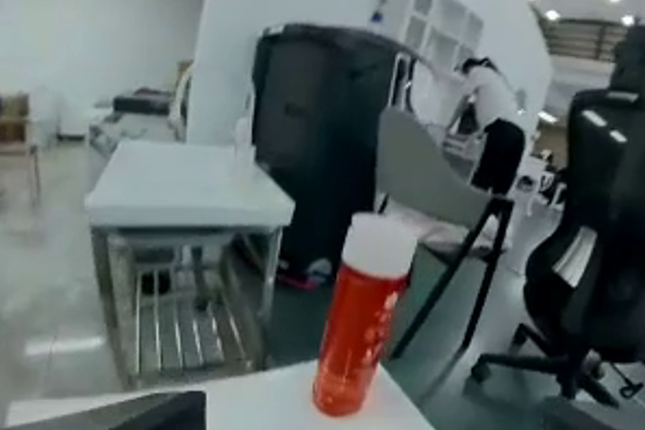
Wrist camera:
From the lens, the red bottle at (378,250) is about 245 mm away.
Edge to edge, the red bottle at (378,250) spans 51 mm.
